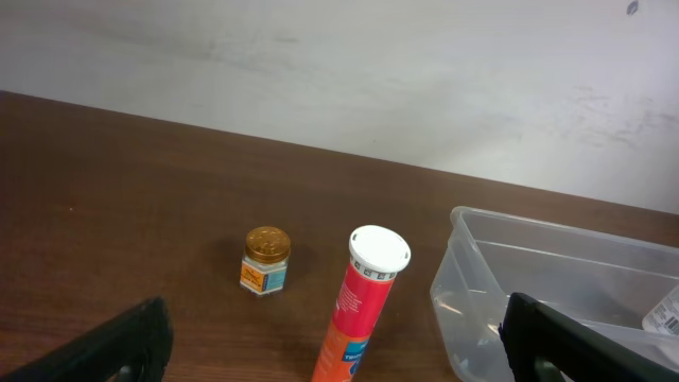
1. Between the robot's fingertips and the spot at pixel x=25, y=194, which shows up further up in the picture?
The spot at pixel x=25, y=194.
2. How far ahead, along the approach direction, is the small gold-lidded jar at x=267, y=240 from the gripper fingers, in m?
Approximately 0.18m.
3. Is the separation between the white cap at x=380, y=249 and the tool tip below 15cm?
Yes.
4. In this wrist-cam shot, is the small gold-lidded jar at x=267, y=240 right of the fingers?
No.
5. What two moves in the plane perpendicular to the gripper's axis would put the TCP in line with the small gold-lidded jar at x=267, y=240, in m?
Left: 0.06m and down: 0.10m.
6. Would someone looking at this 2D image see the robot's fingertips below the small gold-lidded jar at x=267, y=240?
Yes.
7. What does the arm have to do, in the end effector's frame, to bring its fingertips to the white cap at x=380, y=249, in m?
Right: 0.02m, down: 0.03m and forward: 0.08m.
